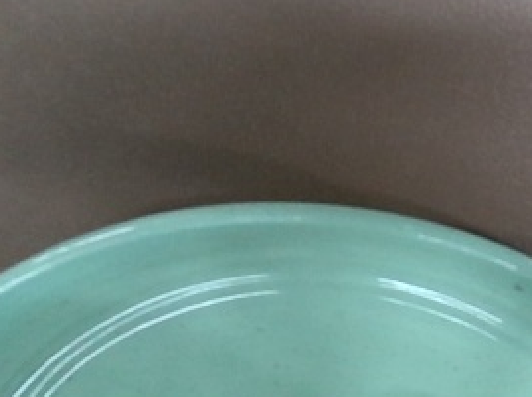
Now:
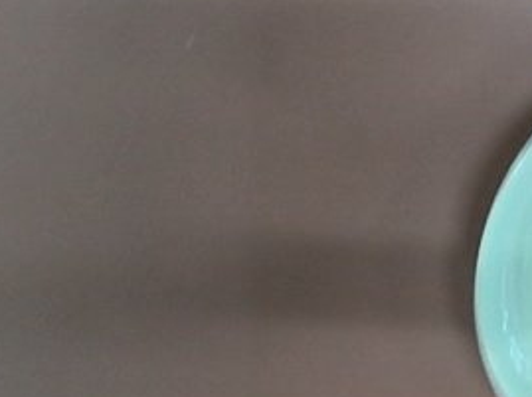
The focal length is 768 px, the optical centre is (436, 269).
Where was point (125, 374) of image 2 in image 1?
out of view
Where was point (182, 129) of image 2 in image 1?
out of view
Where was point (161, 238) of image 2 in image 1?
out of view
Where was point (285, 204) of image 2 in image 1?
out of view
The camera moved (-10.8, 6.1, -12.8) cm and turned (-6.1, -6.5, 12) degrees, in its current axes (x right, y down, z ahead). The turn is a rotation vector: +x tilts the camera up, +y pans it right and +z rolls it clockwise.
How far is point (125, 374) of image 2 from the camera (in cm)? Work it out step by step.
In image 1: out of view, so can't triangulate
Depth by eye ~ 34.8 cm
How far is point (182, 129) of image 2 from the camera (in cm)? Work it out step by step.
In image 1: out of view, so can't triangulate
Depth by eye ~ 30.5 cm
